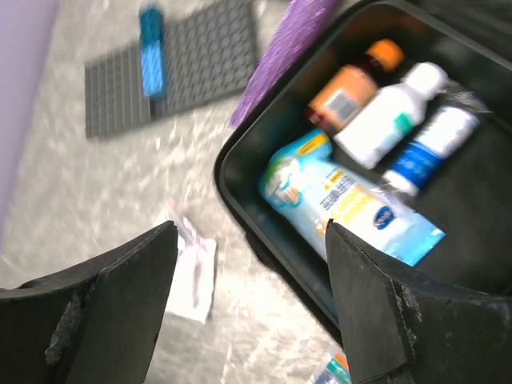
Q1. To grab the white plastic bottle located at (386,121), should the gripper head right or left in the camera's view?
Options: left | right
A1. right

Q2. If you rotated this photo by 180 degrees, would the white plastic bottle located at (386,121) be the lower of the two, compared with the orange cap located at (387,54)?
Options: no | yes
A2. no

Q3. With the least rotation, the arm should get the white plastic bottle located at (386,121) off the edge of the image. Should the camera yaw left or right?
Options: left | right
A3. left

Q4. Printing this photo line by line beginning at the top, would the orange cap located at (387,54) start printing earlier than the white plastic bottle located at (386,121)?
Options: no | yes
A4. yes

